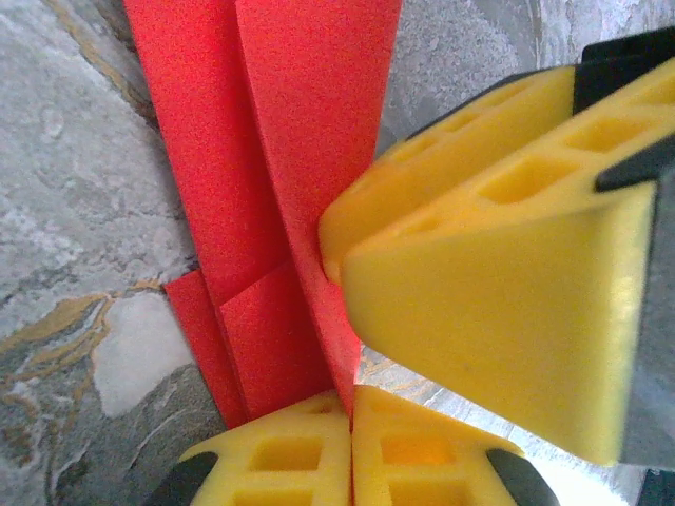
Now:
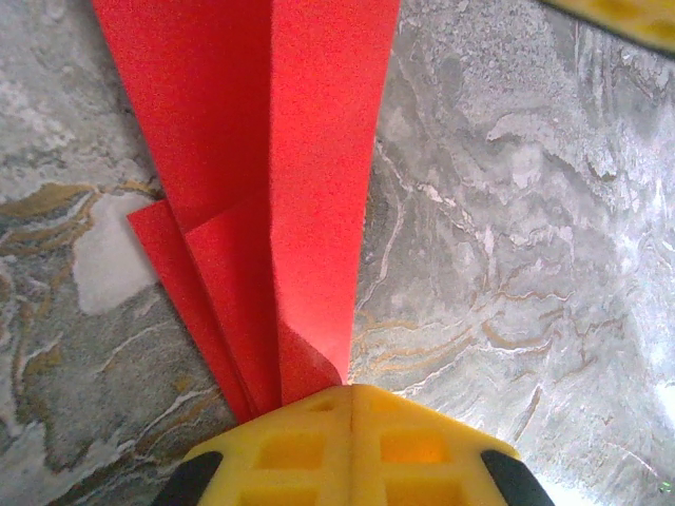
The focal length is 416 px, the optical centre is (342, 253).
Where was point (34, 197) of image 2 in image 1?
[50, 316]
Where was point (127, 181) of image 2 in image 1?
[136, 282]
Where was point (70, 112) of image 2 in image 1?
[76, 225]
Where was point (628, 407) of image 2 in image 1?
hidden
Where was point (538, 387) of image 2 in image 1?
hidden
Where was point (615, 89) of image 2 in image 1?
hidden
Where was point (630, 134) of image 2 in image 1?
hidden
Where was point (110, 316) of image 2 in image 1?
[132, 415]
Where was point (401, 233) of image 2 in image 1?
hidden
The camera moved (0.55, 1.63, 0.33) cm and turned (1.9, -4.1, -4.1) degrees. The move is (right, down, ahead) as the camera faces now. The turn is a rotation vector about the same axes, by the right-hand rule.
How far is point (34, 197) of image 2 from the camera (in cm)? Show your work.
Match in image 1: (50, 316)
Lens distortion: small
Corrected for the turn = (50, 316) rotated by (-1.9, 4.1, 4.1) degrees = (87, 308)
Parallax in y = 308 - 197 = 111 px
Pixels from centre = 308 - 253 = 55 px
Depth = (focal length * move down - pixels from centre * move ahead) / parallax = (416 * 1.63 - 55 * 0.33) / 111 = (678.08 - 18.15) / 111 = 659.93 / 111 = 5.9 cm
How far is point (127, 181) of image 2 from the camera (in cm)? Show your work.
Match in image 1: (136, 282)
Lens distortion: small
Corrected for the turn = (136, 282) rotated by (-1.9, 4.1, 4.1) degrees = (169, 281)
Parallax in y = 281 - 181 = 100 px
Pixels from centre = 281 - 253 = 28 px
Depth = (focal length * move down - pixels from centre * move ahead) / parallax = (416 * 1.63 - 28 * 0.33) / 100 = (678.08 - 9.24) / 100 = 668.84 / 100 = 6.7 cm
